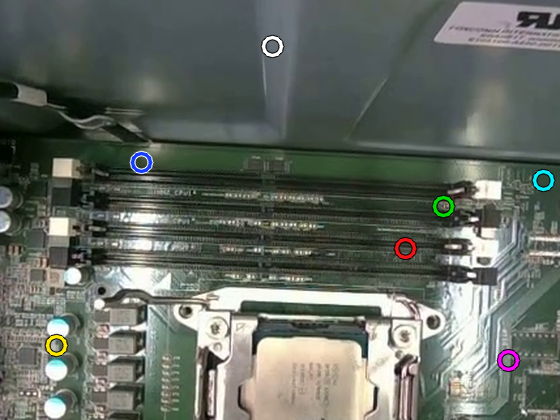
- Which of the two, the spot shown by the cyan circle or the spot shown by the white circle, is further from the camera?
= spot shown by the cyan circle
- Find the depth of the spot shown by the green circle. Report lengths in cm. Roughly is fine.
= 20
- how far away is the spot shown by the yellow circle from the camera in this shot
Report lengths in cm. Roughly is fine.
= 20
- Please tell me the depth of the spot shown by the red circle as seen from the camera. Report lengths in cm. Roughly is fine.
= 20
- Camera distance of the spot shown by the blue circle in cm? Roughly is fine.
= 20
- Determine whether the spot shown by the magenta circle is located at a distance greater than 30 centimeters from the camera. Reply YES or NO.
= NO.
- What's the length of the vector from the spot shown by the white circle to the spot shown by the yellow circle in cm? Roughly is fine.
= 15
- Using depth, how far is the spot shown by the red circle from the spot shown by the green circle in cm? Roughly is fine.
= 2
